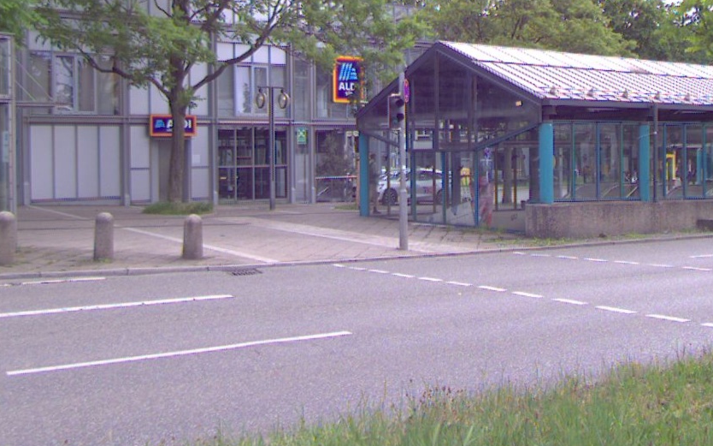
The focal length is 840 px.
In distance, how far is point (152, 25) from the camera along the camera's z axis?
21039 mm

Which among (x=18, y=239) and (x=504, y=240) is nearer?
(x=18, y=239)

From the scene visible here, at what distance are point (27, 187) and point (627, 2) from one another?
50381mm

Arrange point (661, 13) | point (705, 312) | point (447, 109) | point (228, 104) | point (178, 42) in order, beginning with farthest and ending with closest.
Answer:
point (228, 104), point (178, 42), point (447, 109), point (705, 312), point (661, 13)

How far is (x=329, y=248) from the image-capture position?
50.8ft

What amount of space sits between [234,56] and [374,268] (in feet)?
68.3

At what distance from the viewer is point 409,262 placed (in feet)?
44.6

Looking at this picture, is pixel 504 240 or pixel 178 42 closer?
pixel 504 240

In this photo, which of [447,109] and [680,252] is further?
[447,109]

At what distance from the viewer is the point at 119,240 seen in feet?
50.8

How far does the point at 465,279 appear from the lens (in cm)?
1124

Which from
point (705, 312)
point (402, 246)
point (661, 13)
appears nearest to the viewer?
point (661, 13)

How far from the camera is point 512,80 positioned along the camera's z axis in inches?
748

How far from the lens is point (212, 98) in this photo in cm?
3137

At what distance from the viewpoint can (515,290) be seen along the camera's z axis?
395 inches

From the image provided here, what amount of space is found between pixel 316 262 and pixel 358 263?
0.69 m

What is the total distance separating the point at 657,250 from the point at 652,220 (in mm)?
5711

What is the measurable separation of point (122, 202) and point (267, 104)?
17.9ft

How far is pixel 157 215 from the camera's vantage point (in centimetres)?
2233

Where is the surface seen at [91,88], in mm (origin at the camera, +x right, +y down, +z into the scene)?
(-9092, -4424, 28878)

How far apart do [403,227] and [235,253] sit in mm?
6036

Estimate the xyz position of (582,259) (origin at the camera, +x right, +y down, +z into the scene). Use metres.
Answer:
(3.63, 0.56, 13.45)

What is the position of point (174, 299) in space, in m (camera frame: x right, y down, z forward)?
(-2.10, 0.83, 9.91)
